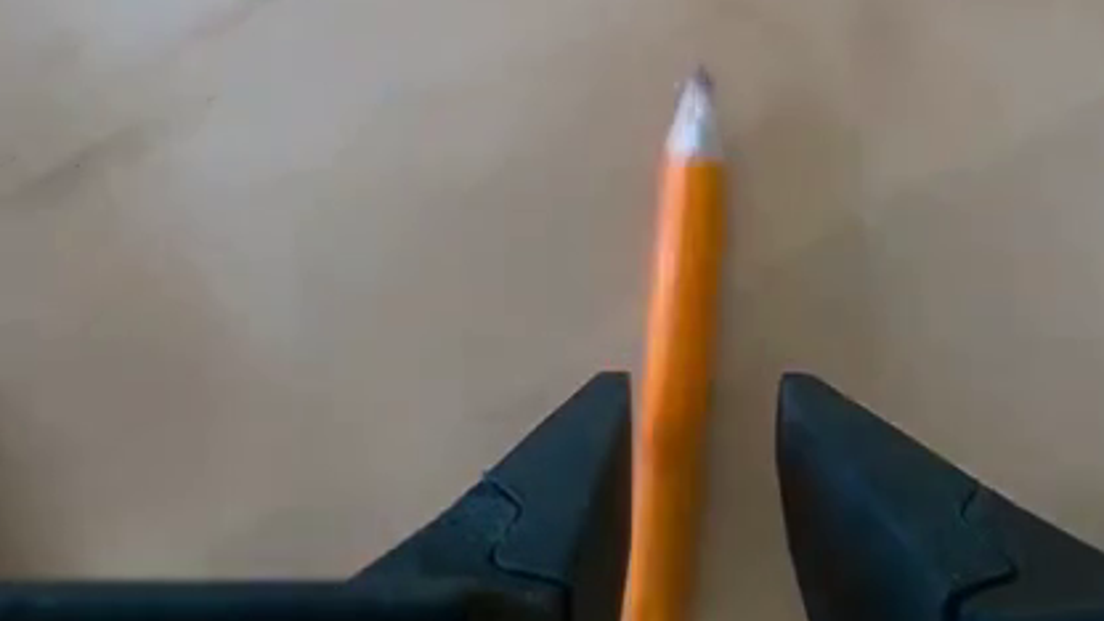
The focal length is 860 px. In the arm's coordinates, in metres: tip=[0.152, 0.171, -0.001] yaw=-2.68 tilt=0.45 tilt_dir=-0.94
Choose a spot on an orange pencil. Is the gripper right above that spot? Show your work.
Orange pencil: pixel (683, 290)
Spot straight below the gripper: (717, 416)
Gap right in the image ≈ -0.004 m
Gap up in the image ≈ 0.017 m
Image right, in the arm's axes = (cos(yaw), sin(yaw)) = (cos(-2.68), sin(-2.68)) = (-0.895, -0.445)
Image up, in the arm's axes = (-sin(yaw), cos(yaw)) = (0.445, -0.895)
Move = gap right × image right + gap up × image up = -0.004 × (-0.895, -0.445) + 0.017 × (0.445, -0.895) = (0.011, -0.013) m
Goal = tip + move = (0.152, 0.171) + (0.011, -0.013) = (0.163, 0.158) m
Distance to move = √(0.011² + (-0.013)²) = 0.017 m
Lined up (within 0.02 m)? 0.017 < 0.02, so yes
